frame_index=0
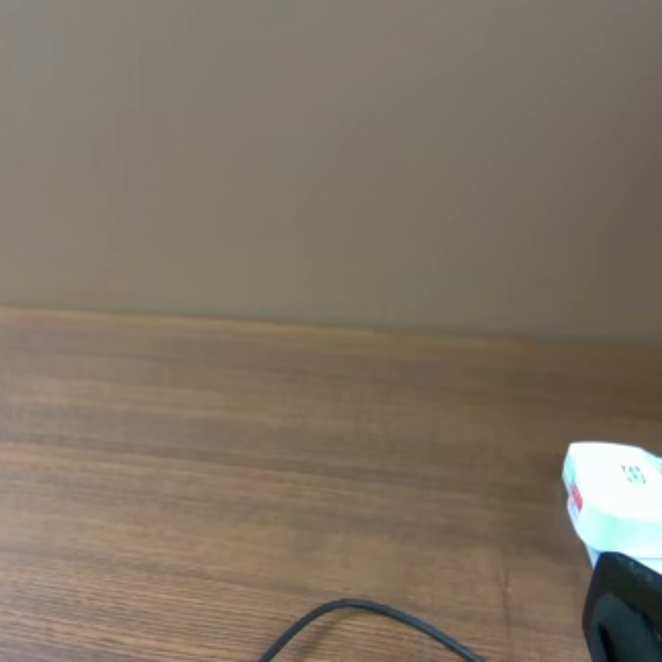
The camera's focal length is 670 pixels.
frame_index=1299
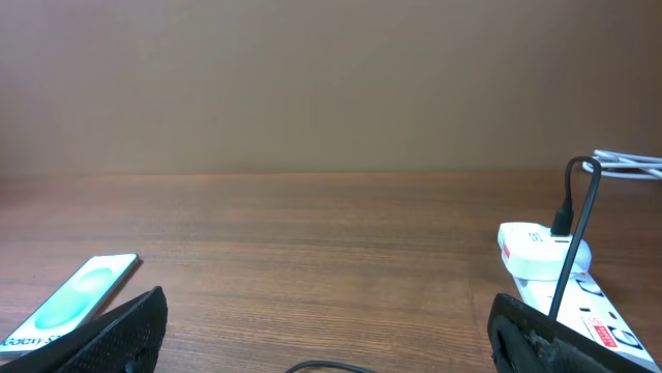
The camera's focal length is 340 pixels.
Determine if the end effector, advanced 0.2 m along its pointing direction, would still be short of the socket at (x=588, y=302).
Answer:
no
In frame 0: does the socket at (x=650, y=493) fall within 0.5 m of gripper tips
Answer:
yes
